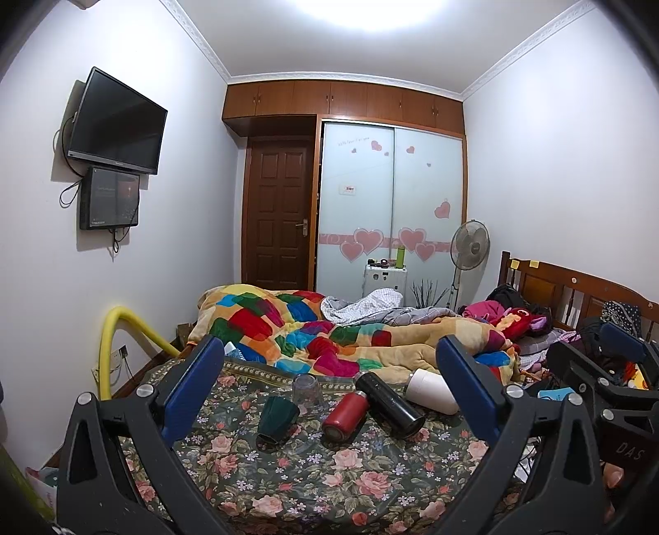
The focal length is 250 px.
- Find the depth of the white bottle at x=430, y=390. Tell me briefly.
- 471 mm from the camera.
- Less than 800 mm from the camera: is that where the floral cloth at x=313, y=477 is?
- Yes
- Which is the far one, the red bottle at x=346, y=416 or the yellow padded rail at x=117, y=316? Tell me briefly.
- the yellow padded rail
- I want to know how far the black bottle at x=389, y=405 is from the red bottle at x=346, y=416. Tell me briefly.
- It's about 94 mm.
- Find the distance between the dark green cup at x=276, y=419 and the camera. Tell me briefly.
- I'd estimate 404 mm.
- The surface at x=181, y=217 is how far from the surface at x=288, y=151? Tell me briefly.
- Straight line: 1607 mm.
- Estimate how far from the lens the black bottle at x=389, y=405 is. Tell me briefly.
- 447 mm, roughly.
- Check whether the distance from the camera to the surface at x=413, y=156 is below 1000 mm.
- No
